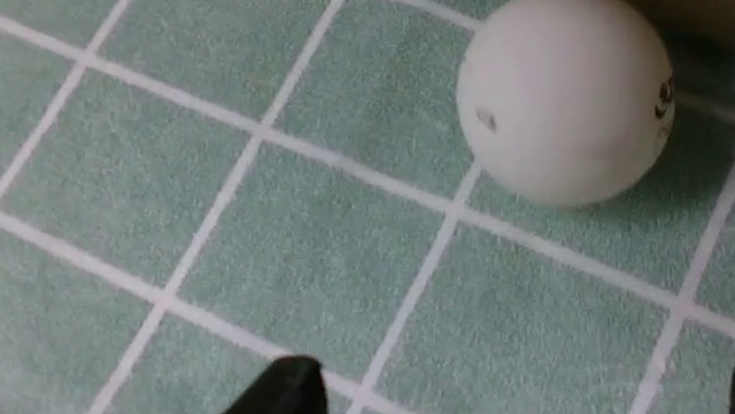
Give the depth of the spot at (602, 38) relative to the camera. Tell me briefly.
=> 17.5 cm from the camera.
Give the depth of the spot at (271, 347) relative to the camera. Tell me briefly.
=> 20.8 cm from the camera.
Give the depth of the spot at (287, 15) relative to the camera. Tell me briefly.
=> 23.7 cm from the camera.
